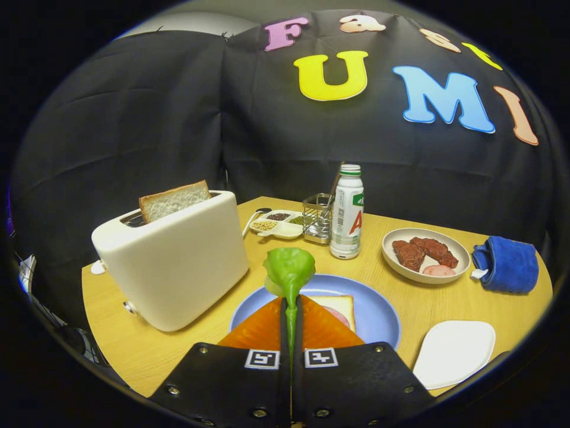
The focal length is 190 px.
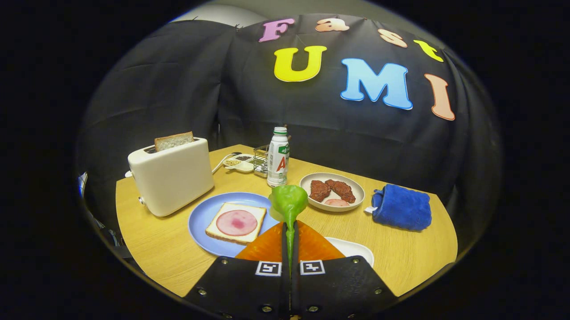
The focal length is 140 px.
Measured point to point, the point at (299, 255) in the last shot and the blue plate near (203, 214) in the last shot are 28 centimetres apart.
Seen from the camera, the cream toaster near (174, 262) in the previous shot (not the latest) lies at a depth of 19 centimetres.
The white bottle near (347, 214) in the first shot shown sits 33 centimetres from the camera.
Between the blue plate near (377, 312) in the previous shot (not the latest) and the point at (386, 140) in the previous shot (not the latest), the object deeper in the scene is the point at (386, 140) in the previous shot (not the latest).
